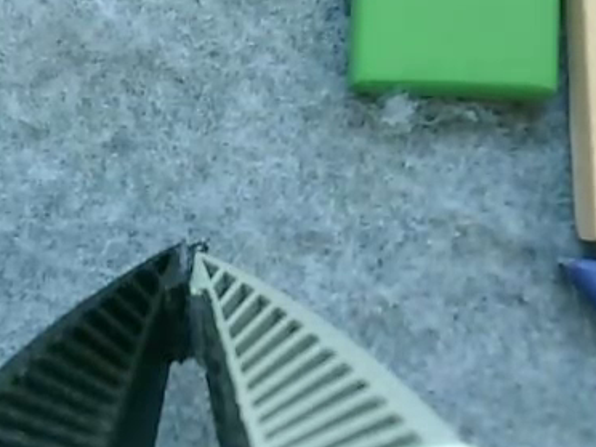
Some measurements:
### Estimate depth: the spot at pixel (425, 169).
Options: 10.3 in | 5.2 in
5.2 in

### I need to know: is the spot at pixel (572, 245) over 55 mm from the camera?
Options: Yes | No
Yes

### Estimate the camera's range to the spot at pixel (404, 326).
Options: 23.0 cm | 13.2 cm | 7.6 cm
13.2 cm

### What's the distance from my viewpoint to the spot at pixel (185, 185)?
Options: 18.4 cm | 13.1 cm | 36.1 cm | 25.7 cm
13.1 cm

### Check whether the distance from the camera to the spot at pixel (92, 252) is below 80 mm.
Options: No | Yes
No

